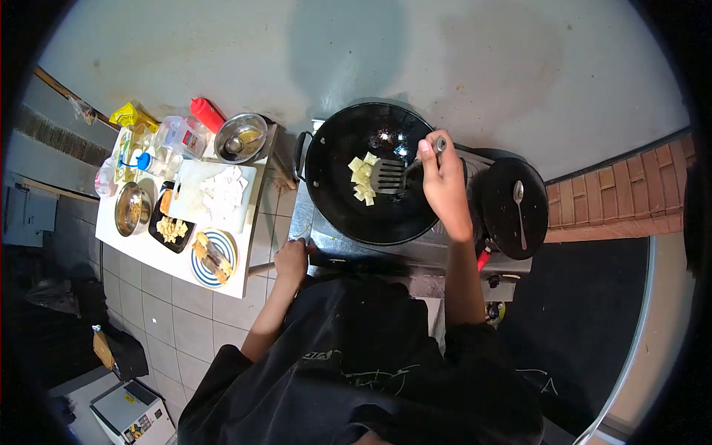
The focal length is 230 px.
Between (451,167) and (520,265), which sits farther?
(520,265)

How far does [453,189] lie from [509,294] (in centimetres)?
69.8

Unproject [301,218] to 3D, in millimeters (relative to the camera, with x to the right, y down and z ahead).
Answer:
(-149, -6, 658)

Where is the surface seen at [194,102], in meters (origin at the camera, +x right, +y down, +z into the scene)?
(-0.476, -0.356, 0.499)

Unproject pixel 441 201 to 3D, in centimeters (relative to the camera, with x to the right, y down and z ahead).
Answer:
(11.7, -2.4, 28.5)

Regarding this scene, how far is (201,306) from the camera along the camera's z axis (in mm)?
1223

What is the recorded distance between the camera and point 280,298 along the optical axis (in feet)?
1.33

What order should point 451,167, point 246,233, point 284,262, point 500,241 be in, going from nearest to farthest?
point 451,167 → point 284,262 → point 500,241 → point 246,233

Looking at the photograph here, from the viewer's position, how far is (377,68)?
0.40 m

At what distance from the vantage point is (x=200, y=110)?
1.749 feet

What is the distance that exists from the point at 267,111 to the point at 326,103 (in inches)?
8.07

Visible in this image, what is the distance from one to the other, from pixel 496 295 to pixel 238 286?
0.89 meters

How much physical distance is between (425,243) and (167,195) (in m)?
0.87

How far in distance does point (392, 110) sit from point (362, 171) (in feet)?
0.53

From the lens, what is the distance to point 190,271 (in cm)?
61.7

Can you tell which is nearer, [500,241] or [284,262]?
[284,262]

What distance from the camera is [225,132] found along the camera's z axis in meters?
0.65

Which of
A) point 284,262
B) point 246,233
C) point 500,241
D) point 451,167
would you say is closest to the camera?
point 451,167

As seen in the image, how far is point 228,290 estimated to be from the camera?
0.62m

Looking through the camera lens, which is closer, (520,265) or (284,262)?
(284,262)

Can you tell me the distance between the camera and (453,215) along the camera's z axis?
287 mm

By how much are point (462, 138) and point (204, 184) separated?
30.96 inches

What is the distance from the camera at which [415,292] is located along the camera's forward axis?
0.66 metres
